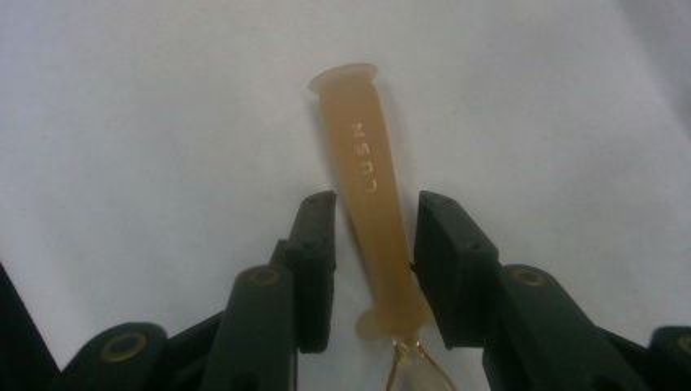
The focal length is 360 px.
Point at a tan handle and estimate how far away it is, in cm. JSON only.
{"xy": [344, 88], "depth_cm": 9.8}
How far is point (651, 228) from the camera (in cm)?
11.4
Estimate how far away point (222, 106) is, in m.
0.118
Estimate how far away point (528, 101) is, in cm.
11.6
